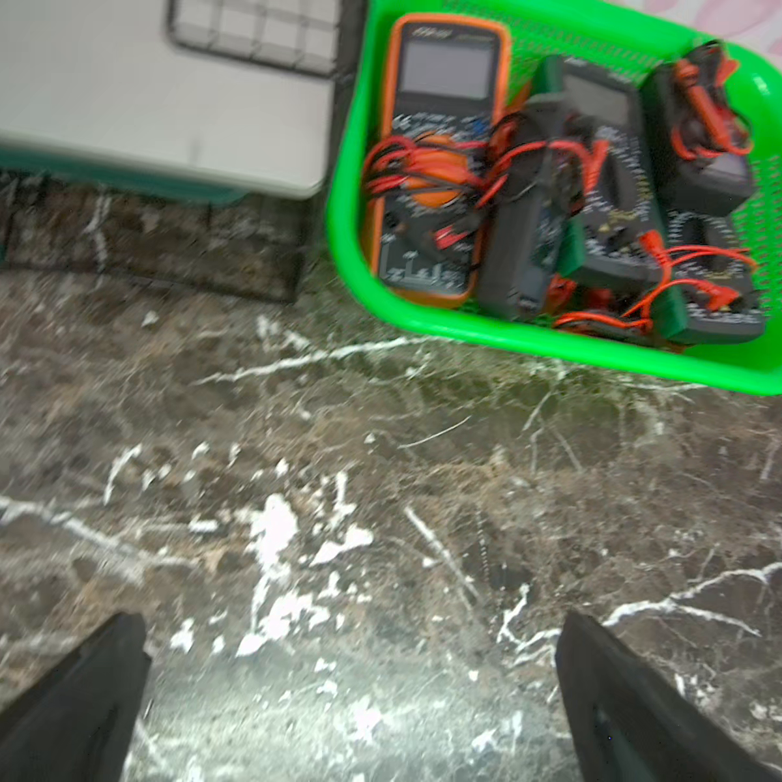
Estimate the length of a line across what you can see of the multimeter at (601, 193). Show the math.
True size ≈ 17.3 cm
Endpoints: (580, 59), (616, 289)
Apparent size = √((616 - 580)² + (289 - 59)²) = 233 px
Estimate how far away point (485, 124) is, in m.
0.283
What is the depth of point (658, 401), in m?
0.399
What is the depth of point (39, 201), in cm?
33.3
